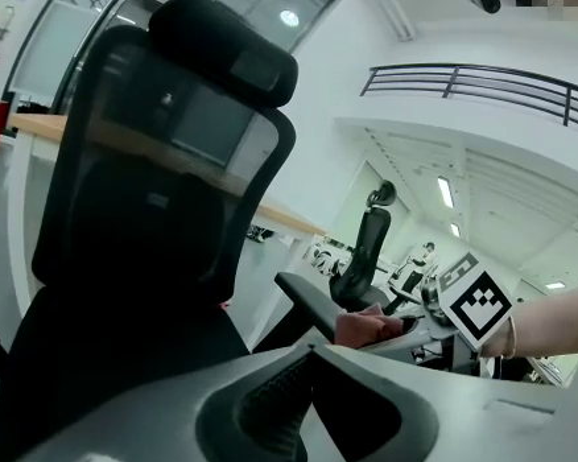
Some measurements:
Q: Next: the spot at pixel (246, 368) or the spot at pixel (182, 87), which is closer to the camera?
A: The spot at pixel (246, 368).
Q: Compare the depth of the spot at pixel (477, 169) and the spot at pixel (404, 370). Which is farther?
A: The spot at pixel (477, 169).
Q: Does the spot at pixel (176, 103) appear deeper in the image than the spot at pixel (321, 67)?
A: No.
Q: From the viewpoint of this shot, is the spot at pixel (206, 210) under 200 millimeters away?
A: No.
Q: How long would a straight line from the spot at pixel (176, 103) to the spot at pixel (206, 210) be?
A: 235 millimeters.
